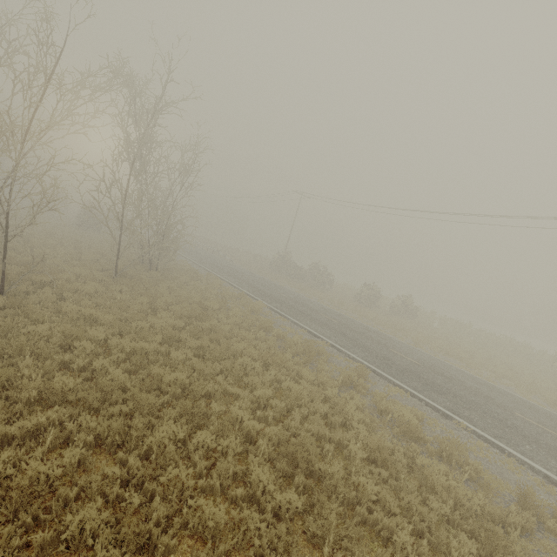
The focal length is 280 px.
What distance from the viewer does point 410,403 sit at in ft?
34.7

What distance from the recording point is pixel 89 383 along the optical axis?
278 inches

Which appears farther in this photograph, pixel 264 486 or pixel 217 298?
pixel 217 298

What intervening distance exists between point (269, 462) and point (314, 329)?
1098cm

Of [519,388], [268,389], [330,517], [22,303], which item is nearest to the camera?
[330,517]

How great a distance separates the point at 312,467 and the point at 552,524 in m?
5.42

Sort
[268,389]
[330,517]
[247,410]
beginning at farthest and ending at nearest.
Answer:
[268,389] > [247,410] > [330,517]

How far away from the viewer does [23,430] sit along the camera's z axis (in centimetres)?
516

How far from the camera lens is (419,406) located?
34.4 feet

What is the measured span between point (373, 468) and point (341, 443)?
3.49ft

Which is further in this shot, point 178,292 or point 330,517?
point 178,292

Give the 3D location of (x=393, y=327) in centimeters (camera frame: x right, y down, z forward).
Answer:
(976, 416, 2358)

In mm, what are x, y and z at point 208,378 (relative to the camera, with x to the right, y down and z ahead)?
(-2109, 2999, 8383)

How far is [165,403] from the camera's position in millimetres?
7051

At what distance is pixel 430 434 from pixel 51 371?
10970 millimetres

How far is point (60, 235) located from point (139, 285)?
13.9 m

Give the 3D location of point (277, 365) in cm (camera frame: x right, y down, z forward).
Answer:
(-5, 322, 1037)

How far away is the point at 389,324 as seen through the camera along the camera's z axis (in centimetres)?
2417

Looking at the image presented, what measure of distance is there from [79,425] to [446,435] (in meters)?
10.2

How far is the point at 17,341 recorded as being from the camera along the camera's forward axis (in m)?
7.86

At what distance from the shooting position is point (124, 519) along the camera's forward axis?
3.99 m

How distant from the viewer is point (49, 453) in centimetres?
514
